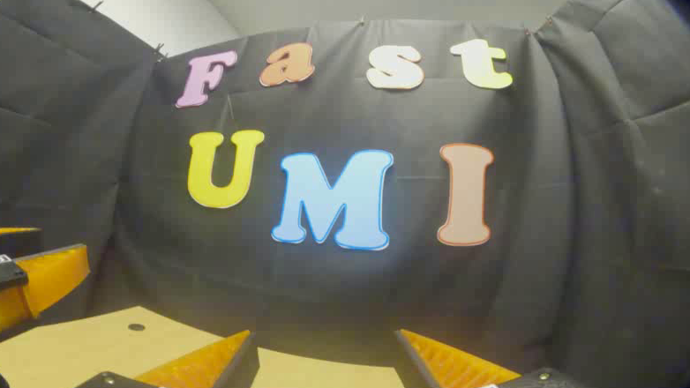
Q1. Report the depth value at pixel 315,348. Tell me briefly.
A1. Pixel 315,348 has a depth from the camera of 671 mm.

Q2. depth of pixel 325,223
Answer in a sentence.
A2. The distance from the camera to pixel 325,223 comes out to 767 mm.

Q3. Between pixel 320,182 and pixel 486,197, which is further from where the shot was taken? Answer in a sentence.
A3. Out of pixel 486,197 and pixel 320,182, the one further from the camera is pixel 320,182.

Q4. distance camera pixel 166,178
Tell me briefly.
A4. Looking through the camera, pixel 166,178 is about 943 mm away.

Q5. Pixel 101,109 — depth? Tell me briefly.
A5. The camera sees pixel 101,109 at a depth of 825 mm.

